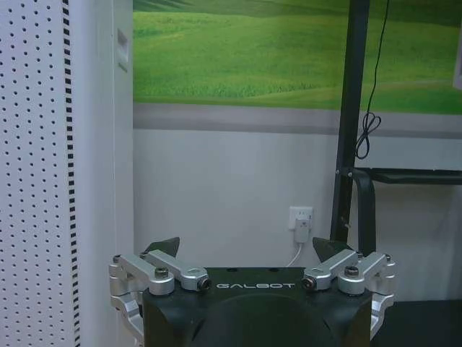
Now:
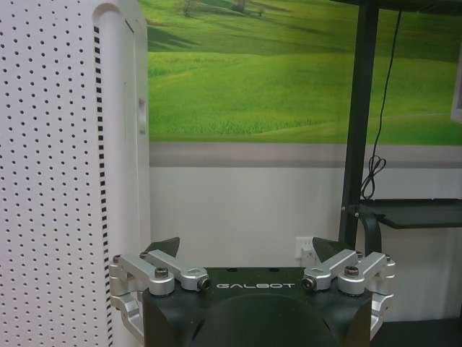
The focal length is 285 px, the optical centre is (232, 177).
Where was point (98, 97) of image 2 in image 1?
out of view
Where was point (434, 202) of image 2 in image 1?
[435, 170]
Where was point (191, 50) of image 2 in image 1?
[184, 10]
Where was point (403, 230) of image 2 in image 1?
[402, 204]
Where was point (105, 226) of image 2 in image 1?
[70, 139]
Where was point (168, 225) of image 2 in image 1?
[158, 190]
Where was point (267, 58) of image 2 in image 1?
[260, 19]
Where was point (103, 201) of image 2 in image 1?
[69, 111]
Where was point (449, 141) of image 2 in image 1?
[451, 110]
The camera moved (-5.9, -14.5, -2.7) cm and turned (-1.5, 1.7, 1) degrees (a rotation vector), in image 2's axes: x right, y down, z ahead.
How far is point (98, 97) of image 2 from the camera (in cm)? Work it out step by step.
In image 1: out of view, so can't triangulate
Depth: about 41.8 cm
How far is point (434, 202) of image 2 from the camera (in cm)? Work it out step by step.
In image 1: (435, 170)
Lens distortion: small
Without the rotation = (435, 170) rotated by (1.5, -1.7, -1) degrees = (423, 159)
Shift in y = 159 - 202 = -43 px
Pixels from centre = 159 - 177 = -18 px
Depth = (focal length * move down - pixels from centre * move ahead) / shift = (285 * (-14.5) - (-18) * (-2.7)) / (-43) = (-4132.5 - 48.6) / (-43) = -4181.1 / (-43) = 97.2 cm
